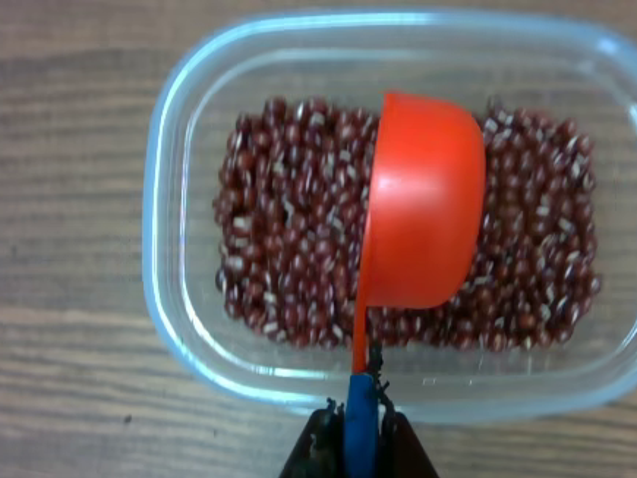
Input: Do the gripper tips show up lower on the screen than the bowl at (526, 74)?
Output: Yes
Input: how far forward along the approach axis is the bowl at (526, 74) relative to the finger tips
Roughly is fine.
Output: Roughly 0.16 metres
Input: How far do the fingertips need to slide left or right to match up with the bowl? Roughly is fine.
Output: 0.07 metres to the right
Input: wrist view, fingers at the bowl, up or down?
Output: Up
